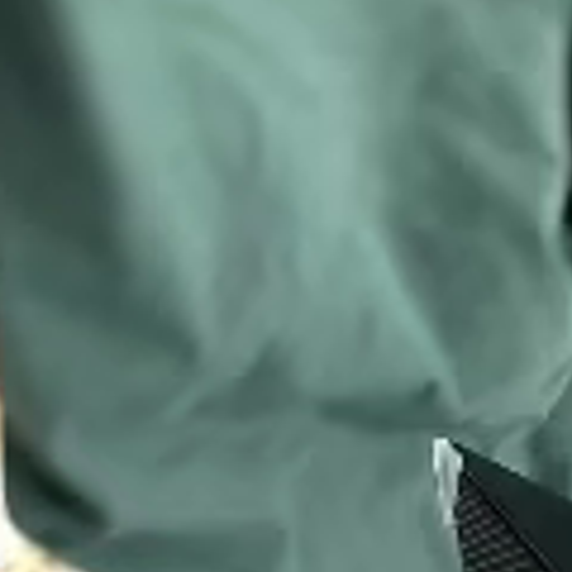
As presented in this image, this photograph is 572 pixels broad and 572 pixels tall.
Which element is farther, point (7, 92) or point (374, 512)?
point (374, 512)

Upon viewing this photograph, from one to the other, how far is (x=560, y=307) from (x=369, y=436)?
5.29 inches

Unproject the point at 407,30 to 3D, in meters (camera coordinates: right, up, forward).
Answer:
(0.052, 0.109, 0.500)

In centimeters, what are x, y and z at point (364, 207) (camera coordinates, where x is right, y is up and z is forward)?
(3.2, 3.3, 48.1)

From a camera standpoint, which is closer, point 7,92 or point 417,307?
point 7,92

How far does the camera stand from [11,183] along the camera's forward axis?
364 mm

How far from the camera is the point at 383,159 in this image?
49.4 cm

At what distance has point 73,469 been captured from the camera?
38.1cm

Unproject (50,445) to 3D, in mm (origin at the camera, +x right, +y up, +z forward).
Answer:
(-78, -53, 376)

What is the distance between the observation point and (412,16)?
501 millimetres

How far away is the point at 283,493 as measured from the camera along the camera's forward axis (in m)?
0.455

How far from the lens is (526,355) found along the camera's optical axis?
1.804ft

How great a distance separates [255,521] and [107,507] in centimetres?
7.0

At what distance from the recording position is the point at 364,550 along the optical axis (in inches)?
19.47

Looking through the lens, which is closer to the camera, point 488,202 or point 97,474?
point 97,474

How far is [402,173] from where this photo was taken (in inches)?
19.84

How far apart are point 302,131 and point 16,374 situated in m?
0.149

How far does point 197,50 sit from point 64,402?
0.432 ft

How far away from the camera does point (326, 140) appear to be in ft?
1.497

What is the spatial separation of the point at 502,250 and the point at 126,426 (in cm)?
22.6

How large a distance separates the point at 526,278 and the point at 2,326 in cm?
27.5
